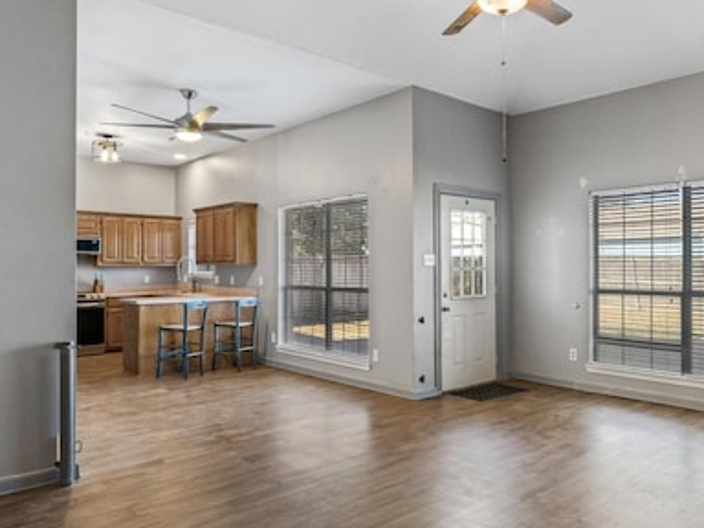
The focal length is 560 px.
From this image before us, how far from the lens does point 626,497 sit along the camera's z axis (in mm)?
3163

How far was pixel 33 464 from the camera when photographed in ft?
11.7

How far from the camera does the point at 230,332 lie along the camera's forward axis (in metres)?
7.99

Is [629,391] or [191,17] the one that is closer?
[191,17]

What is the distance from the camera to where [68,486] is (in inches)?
139

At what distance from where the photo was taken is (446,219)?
19.6ft

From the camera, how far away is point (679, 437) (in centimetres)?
425

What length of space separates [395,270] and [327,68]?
2.11 meters

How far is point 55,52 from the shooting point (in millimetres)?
3699

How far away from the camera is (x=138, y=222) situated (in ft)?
31.8

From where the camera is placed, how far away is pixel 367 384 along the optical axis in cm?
618

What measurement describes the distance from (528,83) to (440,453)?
3.71 meters

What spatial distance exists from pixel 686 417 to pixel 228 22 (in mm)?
5051

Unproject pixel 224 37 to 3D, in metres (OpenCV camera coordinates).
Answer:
(-1.02, -1.84, 4.64)

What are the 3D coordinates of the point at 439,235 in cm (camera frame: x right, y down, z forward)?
(93, -30, 587)

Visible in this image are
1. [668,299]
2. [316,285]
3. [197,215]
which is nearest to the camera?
[668,299]

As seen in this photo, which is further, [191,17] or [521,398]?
[521,398]

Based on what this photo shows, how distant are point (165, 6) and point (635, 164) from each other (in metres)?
4.47

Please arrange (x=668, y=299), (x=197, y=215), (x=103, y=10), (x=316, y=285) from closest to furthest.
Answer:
(x=103, y=10), (x=668, y=299), (x=316, y=285), (x=197, y=215)

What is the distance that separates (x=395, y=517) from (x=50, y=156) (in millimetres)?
3012

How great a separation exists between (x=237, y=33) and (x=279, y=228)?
340cm

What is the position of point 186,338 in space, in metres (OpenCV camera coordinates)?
(-1.97, 0.89, 6.88)

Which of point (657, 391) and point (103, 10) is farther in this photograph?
point (657, 391)
